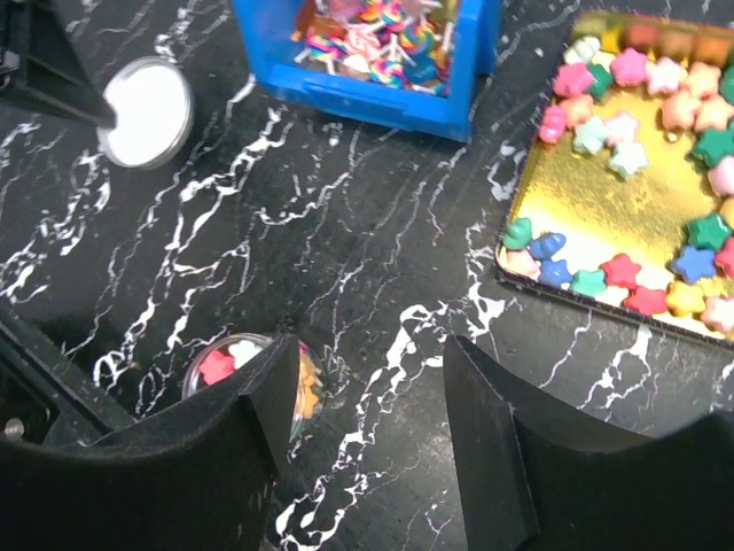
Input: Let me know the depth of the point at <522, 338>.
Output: The camera is separated from the point at <522, 338> by 0.339 m.
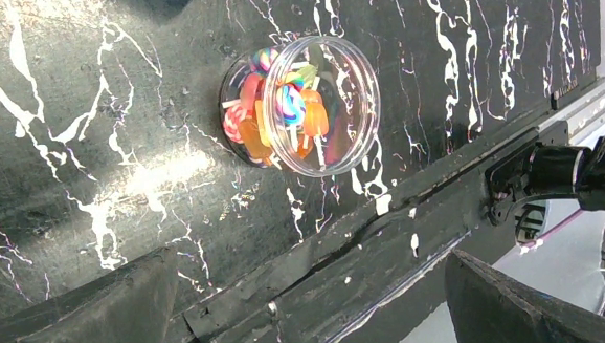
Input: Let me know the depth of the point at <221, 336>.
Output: The camera is separated from the point at <221, 336> by 0.313 m.
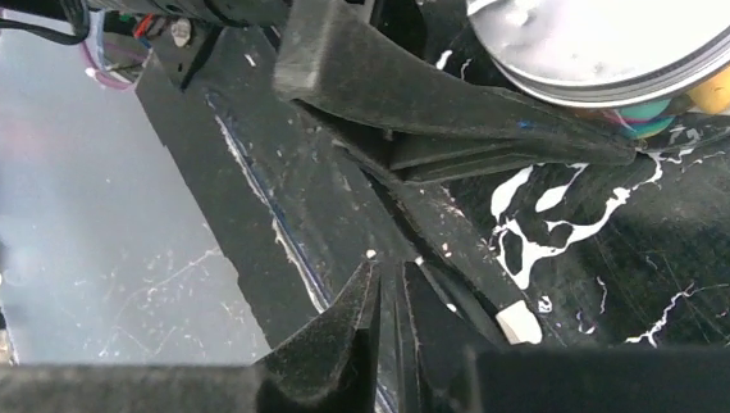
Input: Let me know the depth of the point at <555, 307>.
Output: The camera is separated from the point at <555, 307> by 0.216 m.
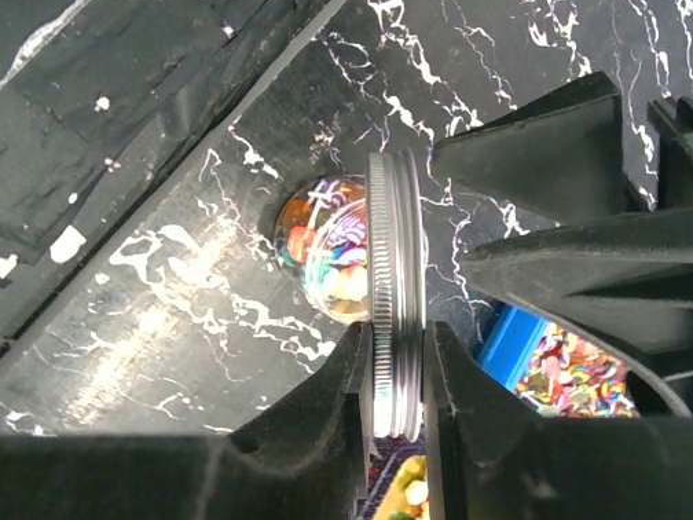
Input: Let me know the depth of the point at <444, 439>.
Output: The camera is separated from the point at <444, 439> by 0.075 m.
